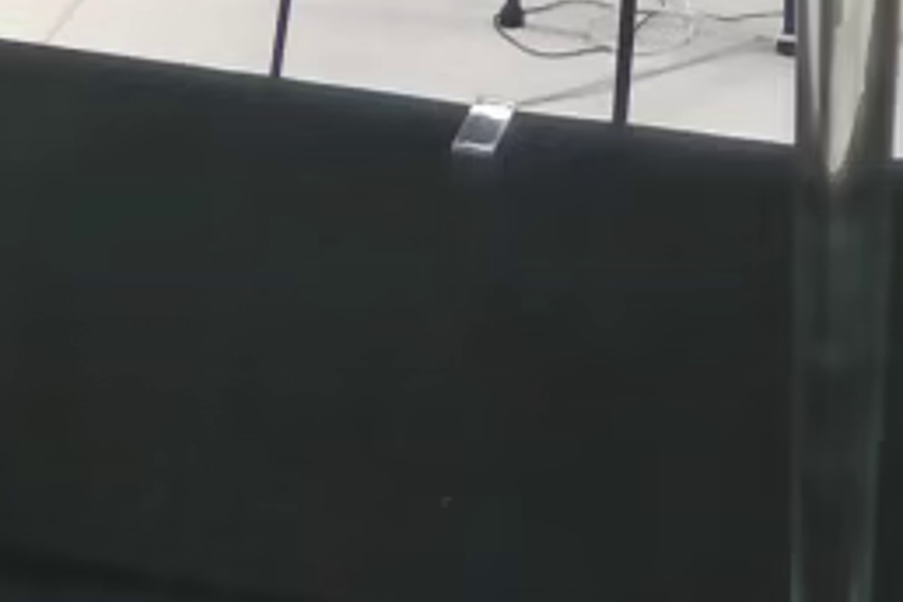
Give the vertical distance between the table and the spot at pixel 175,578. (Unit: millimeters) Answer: about 0 millimeters
